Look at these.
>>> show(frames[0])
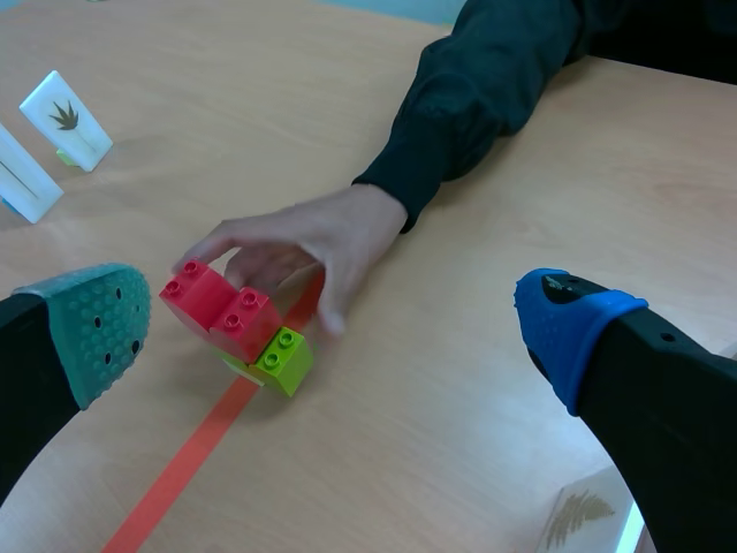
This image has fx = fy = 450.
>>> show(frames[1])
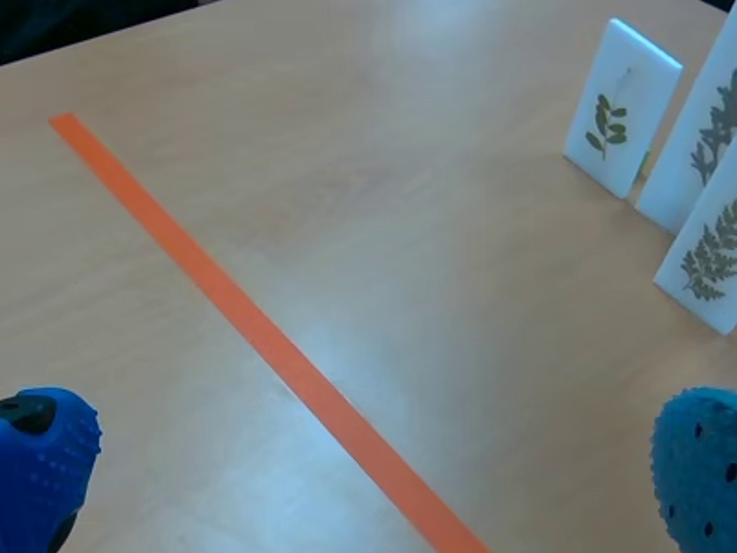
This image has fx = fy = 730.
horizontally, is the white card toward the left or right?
right

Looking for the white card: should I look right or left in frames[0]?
left

